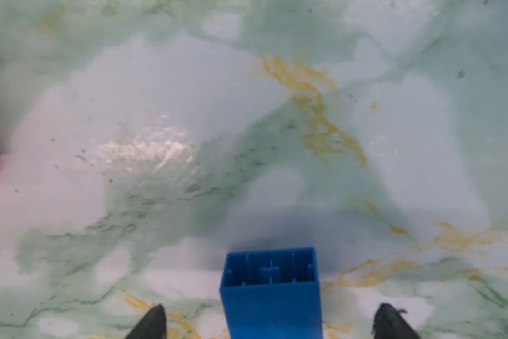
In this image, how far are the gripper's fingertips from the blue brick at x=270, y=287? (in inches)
0.4 in
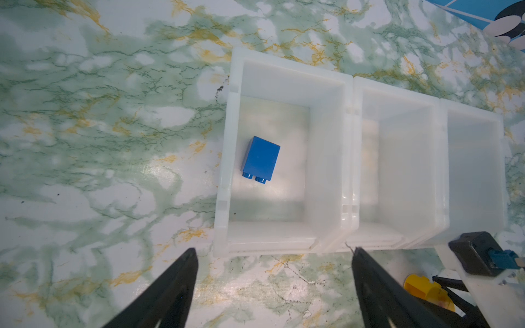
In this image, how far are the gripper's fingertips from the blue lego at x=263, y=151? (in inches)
4.7 in
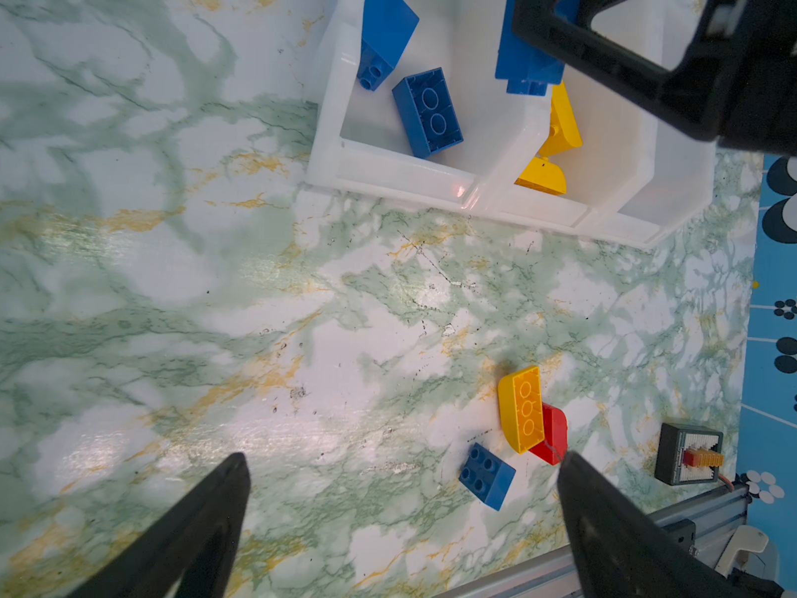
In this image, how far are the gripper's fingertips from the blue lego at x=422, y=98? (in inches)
8.2 in
